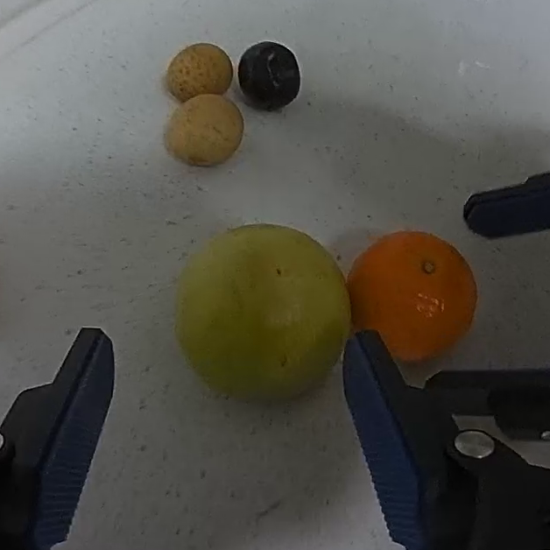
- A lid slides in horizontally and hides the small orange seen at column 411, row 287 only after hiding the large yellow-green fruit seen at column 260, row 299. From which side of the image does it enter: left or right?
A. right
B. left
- B.
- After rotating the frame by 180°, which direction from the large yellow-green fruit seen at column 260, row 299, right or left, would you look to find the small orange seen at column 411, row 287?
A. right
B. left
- B.
